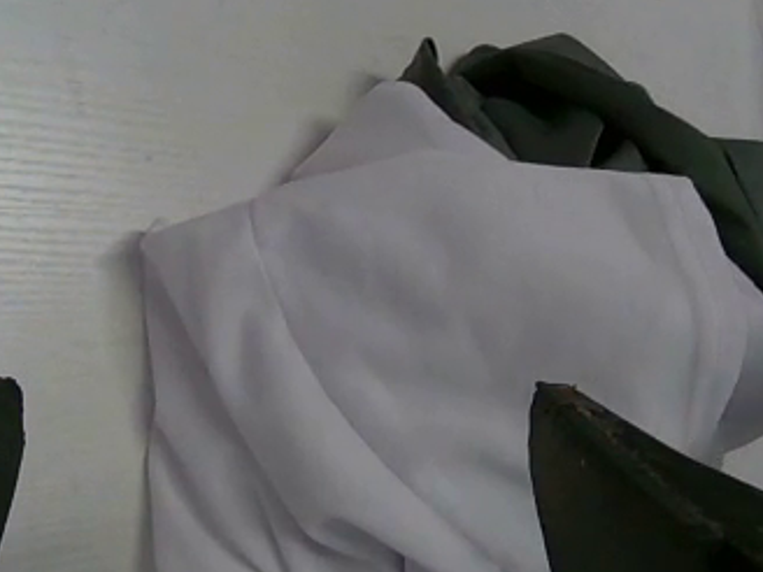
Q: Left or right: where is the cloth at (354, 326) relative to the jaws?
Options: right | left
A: right
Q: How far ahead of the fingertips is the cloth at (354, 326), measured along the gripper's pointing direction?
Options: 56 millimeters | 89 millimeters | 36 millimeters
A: 89 millimeters
